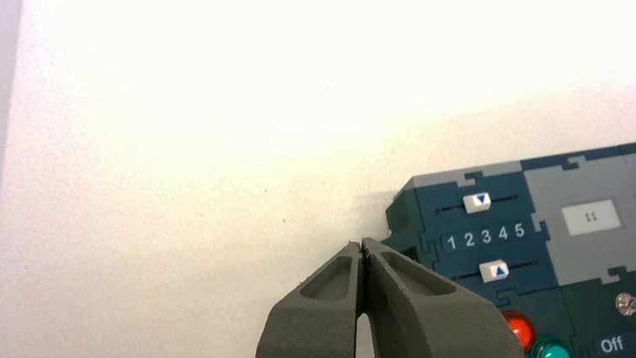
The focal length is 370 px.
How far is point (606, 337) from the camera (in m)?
0.284
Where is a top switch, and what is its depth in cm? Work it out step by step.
Position in the image: (477, 202)
Edges: (464, 205), (490, 199)
Apparent size = √((490 − 464)² + (205 − 199)²) = 27 px
Actual size ≈ 2.1 cm
Depth = focal length × actual size / apparent size = 370 × 2.1 / 27 = 28.8 cm
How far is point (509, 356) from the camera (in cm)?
6.9
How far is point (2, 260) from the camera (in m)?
0.350
